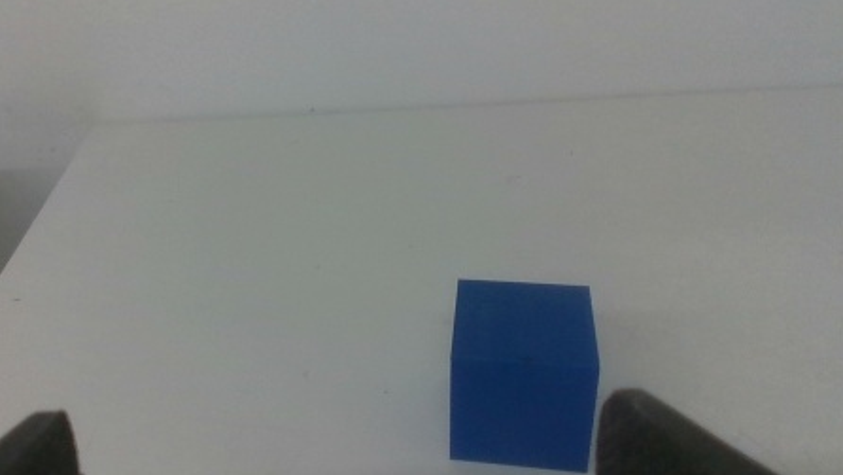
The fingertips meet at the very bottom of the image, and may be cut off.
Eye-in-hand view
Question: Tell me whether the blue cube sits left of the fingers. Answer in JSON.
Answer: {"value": false}

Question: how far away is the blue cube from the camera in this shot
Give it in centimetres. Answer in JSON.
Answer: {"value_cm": 30.2}

